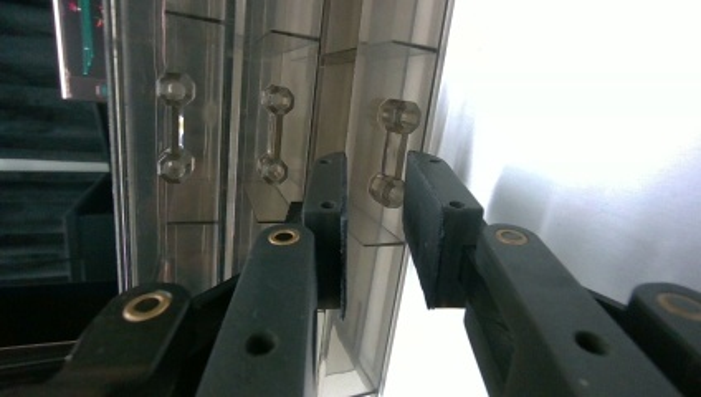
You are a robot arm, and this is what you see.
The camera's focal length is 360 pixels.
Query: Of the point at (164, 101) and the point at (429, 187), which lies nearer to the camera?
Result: the point at (429, 187)
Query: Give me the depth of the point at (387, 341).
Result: 17.0 centimetres
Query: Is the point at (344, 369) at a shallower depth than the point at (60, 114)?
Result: yes
